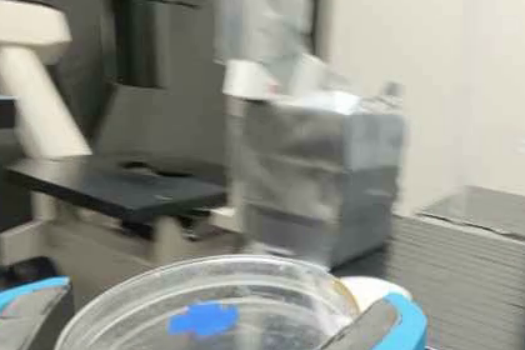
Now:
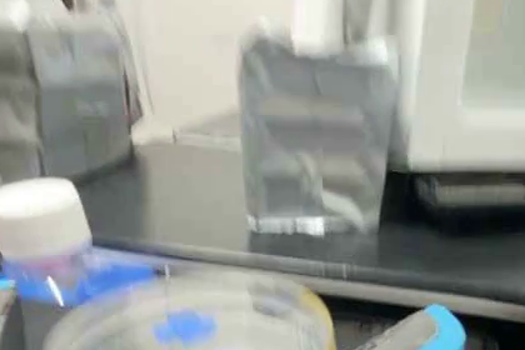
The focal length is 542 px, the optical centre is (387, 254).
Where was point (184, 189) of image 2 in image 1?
[448, 281]
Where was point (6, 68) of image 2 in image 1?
[322, 152]
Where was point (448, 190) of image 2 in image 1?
out of view
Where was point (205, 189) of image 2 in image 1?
[469, 284]
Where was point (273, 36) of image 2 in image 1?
out of view
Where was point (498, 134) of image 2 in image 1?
out of view
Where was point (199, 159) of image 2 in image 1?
[452, 246]
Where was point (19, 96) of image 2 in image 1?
[329, 179]
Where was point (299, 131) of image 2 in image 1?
out of view
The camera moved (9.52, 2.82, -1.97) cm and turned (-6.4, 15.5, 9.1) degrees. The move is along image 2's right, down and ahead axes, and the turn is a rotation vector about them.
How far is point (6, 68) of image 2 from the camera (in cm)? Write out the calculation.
Same point in image 1: (322, 152)
Lens distortion: too large to triangulate
Depth by eye ≈ 36.6 cm
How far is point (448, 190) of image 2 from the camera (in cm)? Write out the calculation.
Same point in image 1: out of view, so can't triangulate
Depth by eye ≈ 37.9 cm
